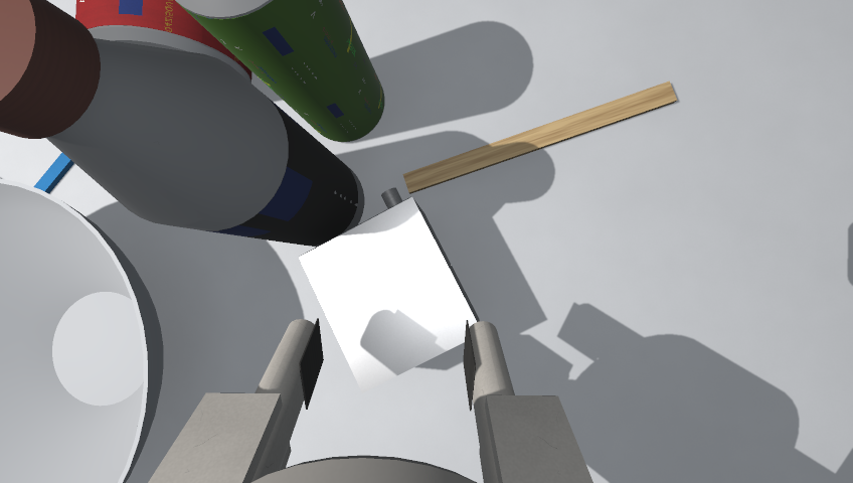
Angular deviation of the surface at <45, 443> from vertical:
45°
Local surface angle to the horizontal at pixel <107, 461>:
48°
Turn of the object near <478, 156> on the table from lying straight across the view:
18°
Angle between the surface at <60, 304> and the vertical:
47°
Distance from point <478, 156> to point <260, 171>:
146 mm
